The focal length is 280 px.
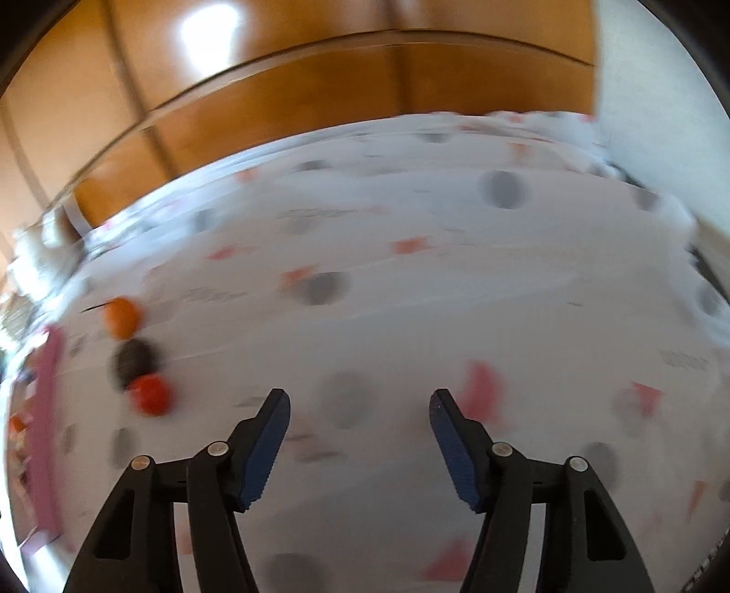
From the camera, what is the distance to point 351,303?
6.66 inches

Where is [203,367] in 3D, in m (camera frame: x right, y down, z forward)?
(-0.100, 0.032, 0.160)

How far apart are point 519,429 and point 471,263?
4.31 inches

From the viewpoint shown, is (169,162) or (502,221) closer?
(502,221)

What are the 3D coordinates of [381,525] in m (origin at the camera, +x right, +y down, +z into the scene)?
(0.009, 0.087, 0.094)

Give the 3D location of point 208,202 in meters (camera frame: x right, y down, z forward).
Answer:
(-0.173, -0.133, 0.271)

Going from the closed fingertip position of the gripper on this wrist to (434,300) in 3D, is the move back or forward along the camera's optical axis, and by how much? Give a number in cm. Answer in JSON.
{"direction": "forward", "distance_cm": 3.1}

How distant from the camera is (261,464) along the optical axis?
76 mm

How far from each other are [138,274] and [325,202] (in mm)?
231

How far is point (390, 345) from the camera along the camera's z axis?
0.148m

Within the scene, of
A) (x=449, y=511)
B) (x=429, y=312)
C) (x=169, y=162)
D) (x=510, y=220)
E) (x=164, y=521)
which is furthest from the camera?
(x=169, y=162)

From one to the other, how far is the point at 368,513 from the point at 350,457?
0.028 meters

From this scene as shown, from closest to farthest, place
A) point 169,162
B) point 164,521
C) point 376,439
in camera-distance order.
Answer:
point 164,521
point 376,439
point 169,162

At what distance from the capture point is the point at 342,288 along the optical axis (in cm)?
17.8

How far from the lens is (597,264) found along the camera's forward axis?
14.9cm

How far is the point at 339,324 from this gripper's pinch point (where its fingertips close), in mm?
47

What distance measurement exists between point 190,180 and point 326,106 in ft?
0.760

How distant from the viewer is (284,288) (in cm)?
18.8

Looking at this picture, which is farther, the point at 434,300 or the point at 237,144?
the point at 237,144

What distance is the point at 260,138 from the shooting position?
0.335 m

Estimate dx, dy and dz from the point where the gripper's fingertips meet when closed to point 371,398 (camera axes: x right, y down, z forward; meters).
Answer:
(0.005, 0.003, 0.003)

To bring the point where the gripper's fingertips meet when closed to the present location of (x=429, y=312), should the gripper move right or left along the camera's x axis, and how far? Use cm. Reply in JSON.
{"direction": "right", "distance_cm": 3.9}

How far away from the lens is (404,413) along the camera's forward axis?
125mm

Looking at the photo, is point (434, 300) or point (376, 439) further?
point (434, 300)

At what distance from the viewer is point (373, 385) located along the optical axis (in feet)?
0.448

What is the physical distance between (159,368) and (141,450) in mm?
63
